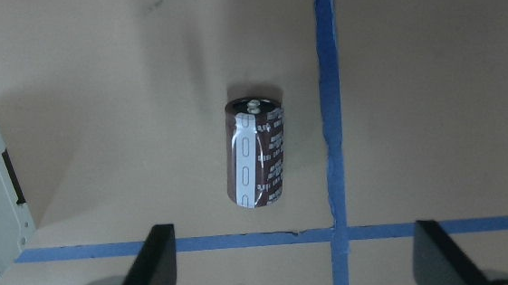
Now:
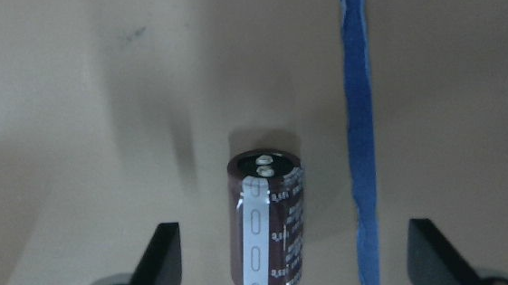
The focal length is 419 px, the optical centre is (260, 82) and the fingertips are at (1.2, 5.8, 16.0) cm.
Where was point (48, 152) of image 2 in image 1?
[87, 97]
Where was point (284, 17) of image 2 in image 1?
out of view
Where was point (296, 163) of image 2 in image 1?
[277, 105]
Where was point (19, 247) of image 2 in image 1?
[60, 173]
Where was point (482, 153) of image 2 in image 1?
[423, 103]
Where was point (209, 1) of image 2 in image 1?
out of view
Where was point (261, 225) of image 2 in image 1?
[249, 149]
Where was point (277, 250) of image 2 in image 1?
[261, 169]
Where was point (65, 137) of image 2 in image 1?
[100, 84]
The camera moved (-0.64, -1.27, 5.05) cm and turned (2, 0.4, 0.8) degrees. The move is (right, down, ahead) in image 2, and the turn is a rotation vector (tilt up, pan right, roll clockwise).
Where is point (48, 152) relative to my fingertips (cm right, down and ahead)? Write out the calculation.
In image 1: (87, 97)
Lens distortion: small
With the camera's turn undone = (87, 97) rotated by (-2, -0.4, -0.8) degrees = (84, 114)
Parallax in y = 114 − 152 = -38 px
Pixels from centre = 114 − 82 = 32 px
Depth = (focal length × move down − pixels from centre × move ahead) / parallax = (419 × (-1.27) − 32 × 5.05) / (-38) = (-532.13 − 161.6) / (-38) = -693.73 / (-38) = 18.3 cm
Right of the camera = (x − centre x) × depth / focal length = (48 − 260) × 18.3 / 419 = -9.3 cm
Down from the camera = (y − centre y) × depth / focal length = (152 − 82) × 18.3 / 419 = 3.1 cm
From the fingertips = (right, down, depth) − fingertips = (-9.3, 3.1, 18.3) − (1.2, 5.8, 16.0) = (-10.5, -2.7, 2.3) cm
Between the fingers? no
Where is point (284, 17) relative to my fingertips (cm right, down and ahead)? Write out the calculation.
In image 1: out of view, so can't triangulate
Depth by eye ≈ 16.3 cm
Right of the camera = (x − centre x) × depth / focal length = (284 − 260) × 16.3 / 419 = 0.9 cm
Down from the camera = (y − centre y) × depth / focal length = (17 − 82) × 16.3 / 419 = -2.5 cm
From the fingertips = (right, down, depth) − fingertips = (0.9, -2.5, 16.3) − (1.2, 5.8, 16.0) = (-0.3, -8.3, 0.3) cm
Between the fingers? no
